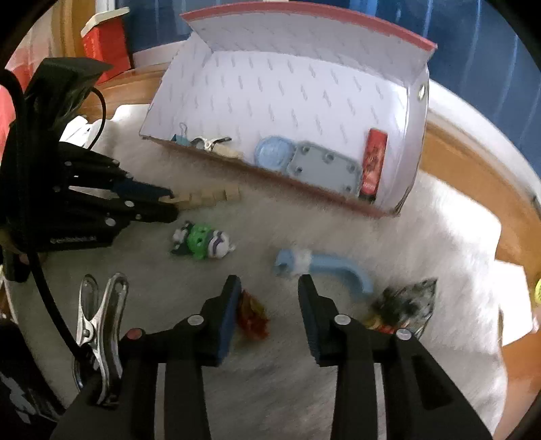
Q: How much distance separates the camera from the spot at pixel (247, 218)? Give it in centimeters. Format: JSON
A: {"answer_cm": 16.7}
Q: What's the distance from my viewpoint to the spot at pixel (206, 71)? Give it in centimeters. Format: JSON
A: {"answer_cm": 21.4}
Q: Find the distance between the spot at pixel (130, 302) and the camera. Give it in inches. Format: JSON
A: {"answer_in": 4.5}
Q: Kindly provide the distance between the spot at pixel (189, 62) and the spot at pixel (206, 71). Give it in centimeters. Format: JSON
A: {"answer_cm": 2.8}
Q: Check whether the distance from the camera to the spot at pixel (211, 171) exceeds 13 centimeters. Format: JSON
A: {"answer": true}
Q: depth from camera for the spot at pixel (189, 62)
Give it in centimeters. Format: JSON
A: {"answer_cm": 19.3}
